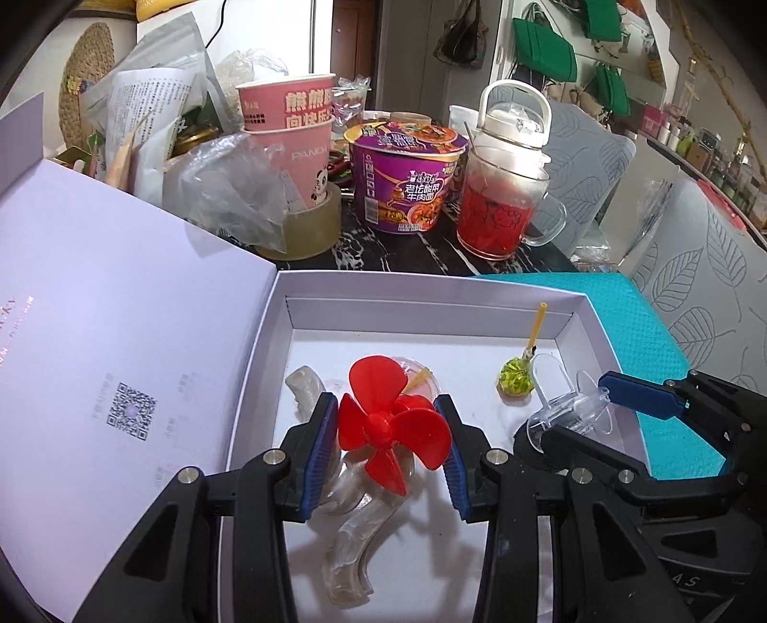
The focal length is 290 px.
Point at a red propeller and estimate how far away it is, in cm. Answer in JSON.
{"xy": [387, 418], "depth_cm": 9.9}
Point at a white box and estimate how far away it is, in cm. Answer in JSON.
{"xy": [139, 288], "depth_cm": 10.3}
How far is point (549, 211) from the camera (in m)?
0.52
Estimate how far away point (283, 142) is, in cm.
19.2
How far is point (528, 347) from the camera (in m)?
0.16
